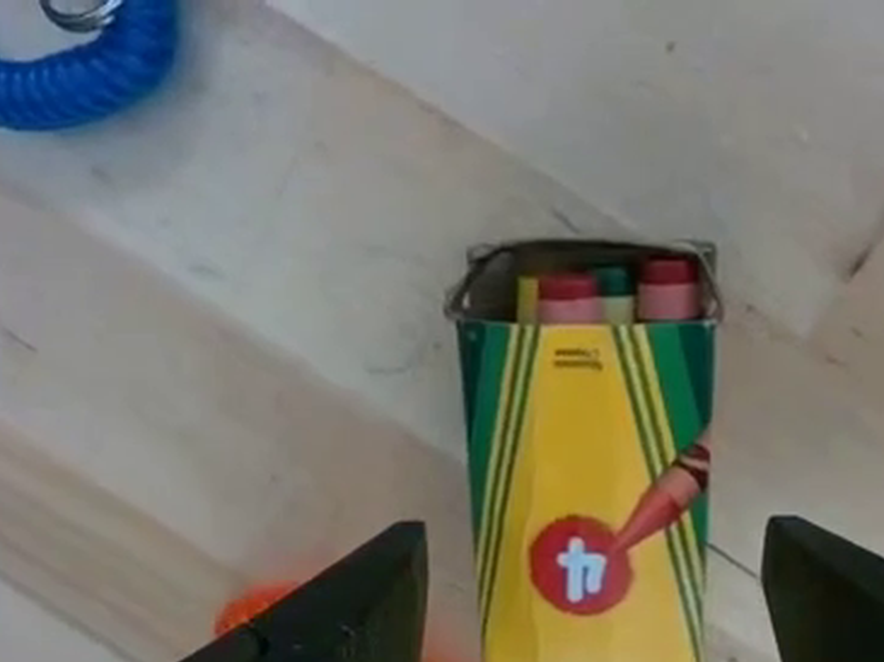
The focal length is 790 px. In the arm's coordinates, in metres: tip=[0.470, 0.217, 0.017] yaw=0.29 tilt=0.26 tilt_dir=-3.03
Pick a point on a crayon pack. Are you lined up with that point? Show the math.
Crayon pack: at (588, 581)
Where the gripper would land: (615, 561)
Error right in the image ≈ -0.003 m
Error up in the image ≈ -0.002 m
Image right, in the arm's axes = (cos(yaw), sin(yaw)) = (cos(0.29), sin(0.29)) = (0.958, 0.286)
Image up, in the arm's axes = (-sin(yaw), cos(yaw)) = (-0.286, 0.958)
Move = error right × image right + error up × image up = -0.003 × (0.958, 0.286) + (-0.002) × (-0.286, 0.958) = (-0.002, -0.003) m
Goal = tip + move = (0.470, 0.217) + (-0.002, -0.003) = (0.468, 0.214) m
Length of the move = √((-0.002)² + (-0.003)²) = 0.004 m
Lined up (within 0.02 m)? 0.004 < 0.02, so yes
